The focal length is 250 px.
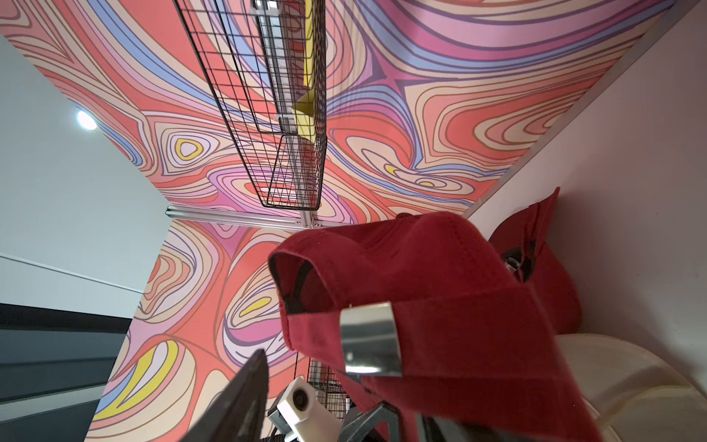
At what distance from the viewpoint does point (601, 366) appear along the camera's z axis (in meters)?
0.253

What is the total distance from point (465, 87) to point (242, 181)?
0.585 metres

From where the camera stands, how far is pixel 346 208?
2.560 feet

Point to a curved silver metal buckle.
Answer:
[369, 337]

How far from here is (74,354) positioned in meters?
2.158

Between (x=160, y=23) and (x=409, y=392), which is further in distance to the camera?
(x=160, y=23)

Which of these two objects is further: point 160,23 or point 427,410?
point 160,23

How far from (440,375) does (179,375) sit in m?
0.865

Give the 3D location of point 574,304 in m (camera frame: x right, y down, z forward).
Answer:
(0.277, 0.093, 0.293)

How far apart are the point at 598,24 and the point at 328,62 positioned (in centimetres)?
35.4

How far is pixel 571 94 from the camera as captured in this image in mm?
385

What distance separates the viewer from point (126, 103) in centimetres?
52.0

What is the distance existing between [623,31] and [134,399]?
3.889 feet

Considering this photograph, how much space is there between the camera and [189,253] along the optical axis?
82.9 centimetres

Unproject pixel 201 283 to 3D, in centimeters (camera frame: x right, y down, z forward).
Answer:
(-44.8, 18.9, 79.1)

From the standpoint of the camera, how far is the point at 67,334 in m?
2.042

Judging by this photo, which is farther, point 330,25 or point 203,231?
point 203,231

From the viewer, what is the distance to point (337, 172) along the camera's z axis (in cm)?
63.2
